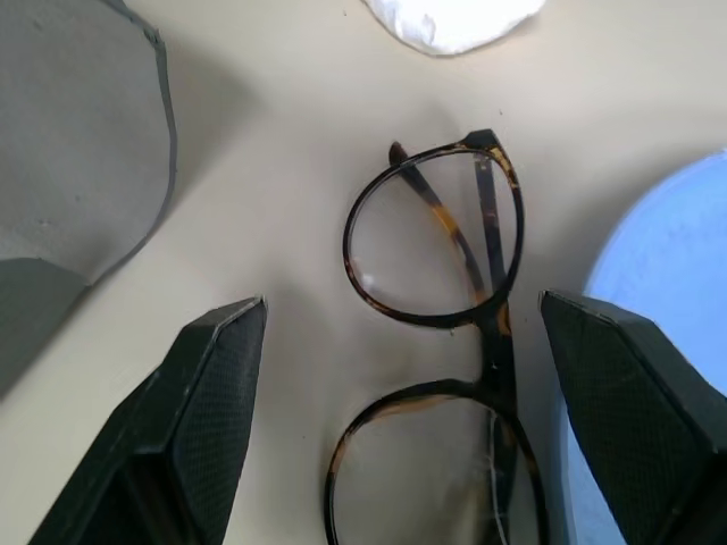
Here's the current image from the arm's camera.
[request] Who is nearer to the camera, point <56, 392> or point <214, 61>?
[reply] point <56, 392>
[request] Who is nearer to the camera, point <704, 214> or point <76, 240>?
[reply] point <76, 240>
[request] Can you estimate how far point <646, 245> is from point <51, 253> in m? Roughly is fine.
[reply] 0.17
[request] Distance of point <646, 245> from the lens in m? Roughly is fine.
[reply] 0.13
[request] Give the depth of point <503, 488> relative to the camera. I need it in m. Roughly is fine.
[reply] 0.11
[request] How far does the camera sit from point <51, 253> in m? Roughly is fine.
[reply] 0.11
